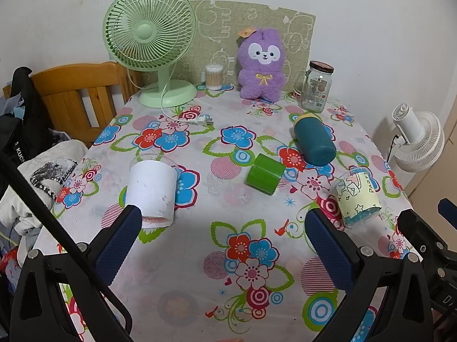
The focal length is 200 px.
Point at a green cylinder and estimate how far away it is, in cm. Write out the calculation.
Pixel: (265, 173)
Endpoints: (257, 189), (272, 159)
Apparent span = √((272 - 257)² + (189 - 159)²) = 34 px
Actual span ≈ 5.1 cm
Distance from the camera = focal length × actual span / apparent span = 200 × 5.1 / 34 = 30.0 cm
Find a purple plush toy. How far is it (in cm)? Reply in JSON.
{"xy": [261, 54], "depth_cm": 48.9}
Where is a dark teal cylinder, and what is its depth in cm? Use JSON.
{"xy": [318, 149], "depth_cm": 32.3}
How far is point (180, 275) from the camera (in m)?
0.198
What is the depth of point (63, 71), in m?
0.529
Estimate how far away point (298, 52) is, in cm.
54.6
